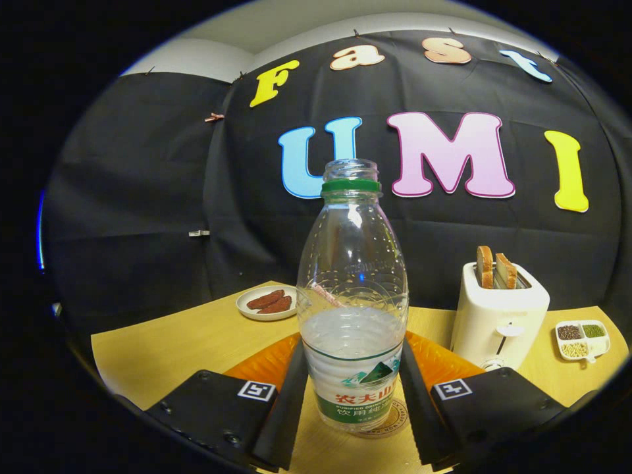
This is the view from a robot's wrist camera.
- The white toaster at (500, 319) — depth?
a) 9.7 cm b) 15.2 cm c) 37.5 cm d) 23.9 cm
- b)
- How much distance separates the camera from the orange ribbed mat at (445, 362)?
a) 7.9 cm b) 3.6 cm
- a)
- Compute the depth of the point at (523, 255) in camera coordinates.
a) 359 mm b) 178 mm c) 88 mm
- a)
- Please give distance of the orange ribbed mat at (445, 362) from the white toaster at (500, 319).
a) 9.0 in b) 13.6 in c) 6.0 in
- c)
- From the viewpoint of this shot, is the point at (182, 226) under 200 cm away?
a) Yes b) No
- a)
